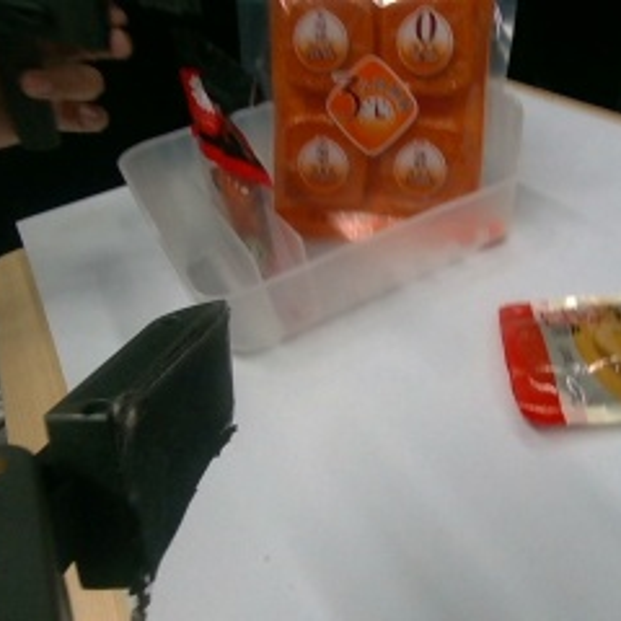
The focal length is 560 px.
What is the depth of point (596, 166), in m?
0.47
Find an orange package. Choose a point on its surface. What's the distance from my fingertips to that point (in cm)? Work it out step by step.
Where the fingertips would meet: pixel (433, 352), depth ≈ 11.2 cm
Orange package: pixel (381, 63), depth ≈ 36.4 cm
Forward = object depth - fingertip depth = 36.4 - 11.2 = 25.2 cm
Right of the fingertips ≈ -1.3 cm
Down from the fingertips ≈ -16.9 cm
Total distance = sqrt(forward^2 + right^2 + down^2) = sqrt(25.2^2 + (-1.3)^2 + (-16.9)^2) = 30.4 cm
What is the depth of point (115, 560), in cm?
6.7
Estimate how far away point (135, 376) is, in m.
0.07
